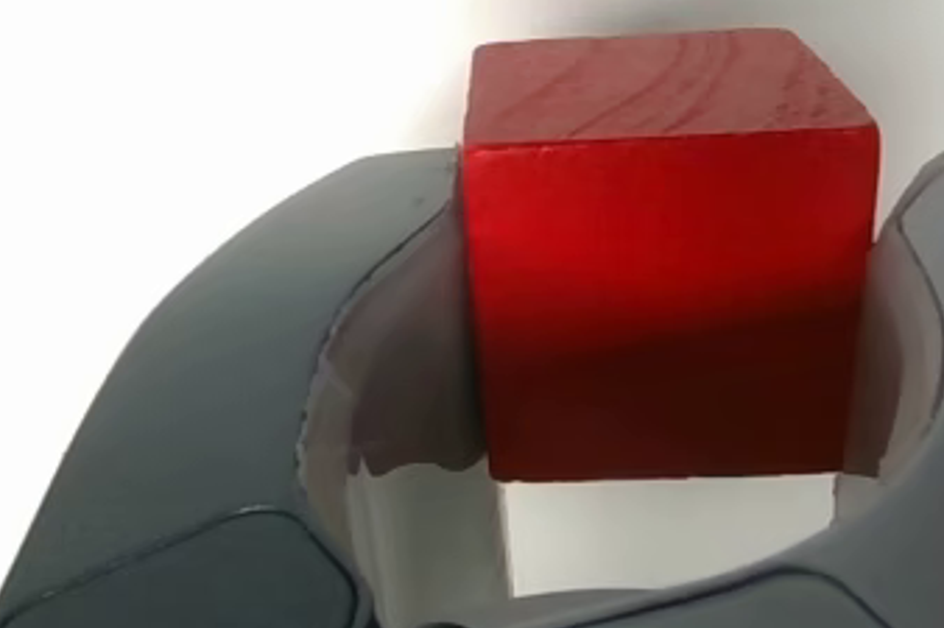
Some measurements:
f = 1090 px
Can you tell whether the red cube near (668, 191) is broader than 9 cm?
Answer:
no
